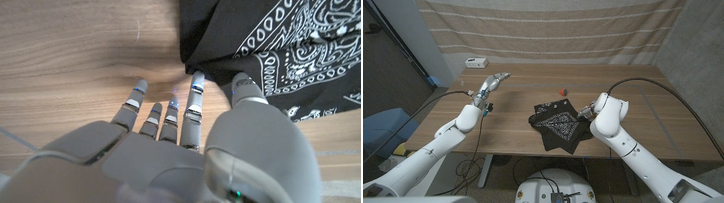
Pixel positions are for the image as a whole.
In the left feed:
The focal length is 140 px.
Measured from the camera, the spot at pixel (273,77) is 17.0 cm away.
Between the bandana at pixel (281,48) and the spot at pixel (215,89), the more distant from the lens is the spot at pixel (215,89).
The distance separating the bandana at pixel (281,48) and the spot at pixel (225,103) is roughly 9.8 cm.
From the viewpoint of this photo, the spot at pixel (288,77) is 17.2 cm away.
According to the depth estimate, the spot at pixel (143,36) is 15.1 cm from the camera.
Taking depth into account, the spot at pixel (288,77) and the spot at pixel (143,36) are 18.2 cm apart.
